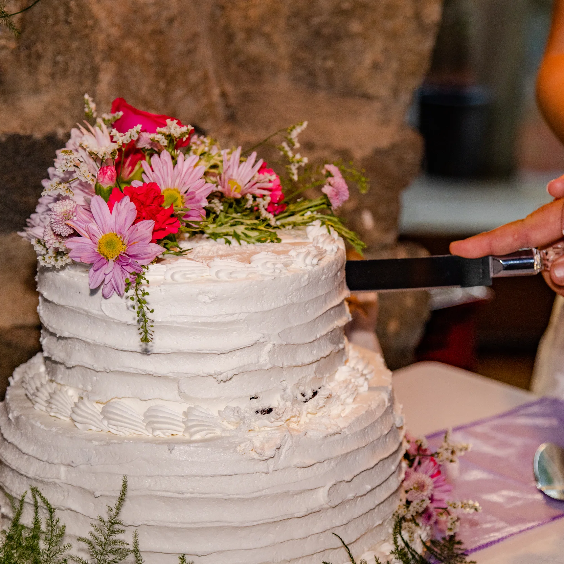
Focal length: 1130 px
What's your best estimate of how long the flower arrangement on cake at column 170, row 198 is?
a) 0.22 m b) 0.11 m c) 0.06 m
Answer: a) 0.22 m
